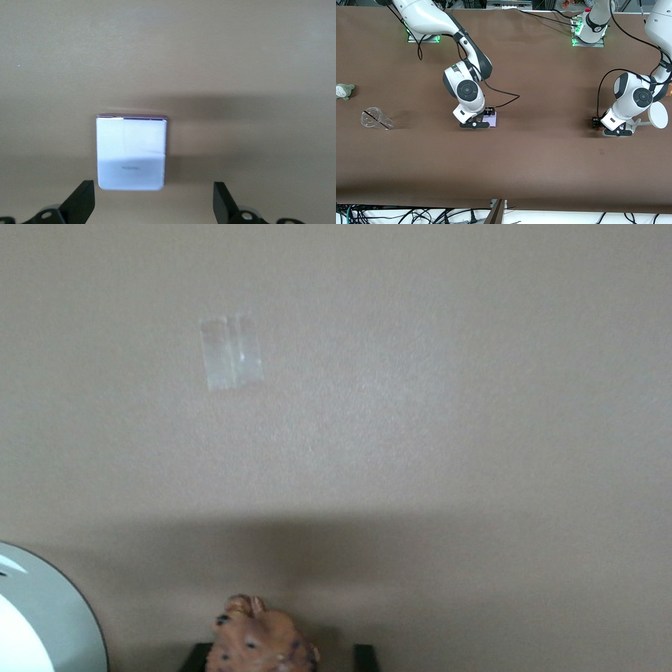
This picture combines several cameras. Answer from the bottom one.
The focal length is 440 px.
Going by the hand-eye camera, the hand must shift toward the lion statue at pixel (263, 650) up.
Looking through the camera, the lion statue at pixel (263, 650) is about 0.123m away.
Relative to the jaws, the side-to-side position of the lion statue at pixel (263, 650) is 0.003m to the left.
